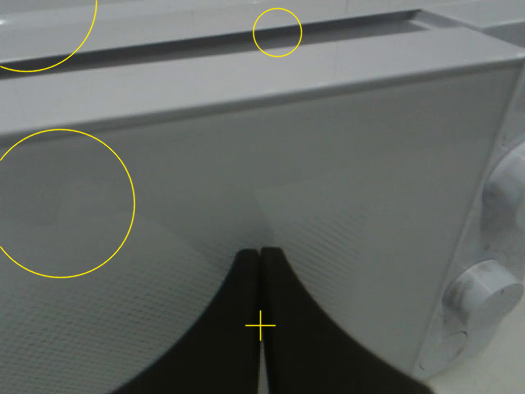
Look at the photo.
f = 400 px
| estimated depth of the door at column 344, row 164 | 11.9 centimeters |
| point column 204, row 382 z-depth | 6.0 centimeters |
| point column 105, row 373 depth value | 13.1 centimeters |
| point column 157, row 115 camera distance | 9.3 centimeters |
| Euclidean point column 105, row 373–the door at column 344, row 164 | 10.0 centimeters |
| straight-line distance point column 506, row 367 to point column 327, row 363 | 30.3 centimeters |
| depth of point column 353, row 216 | 13.2 centimeters |
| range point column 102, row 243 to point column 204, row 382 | 5.7 centimeters |
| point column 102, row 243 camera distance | 10.5 centimeters |
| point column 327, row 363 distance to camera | 6.5 centimeters |
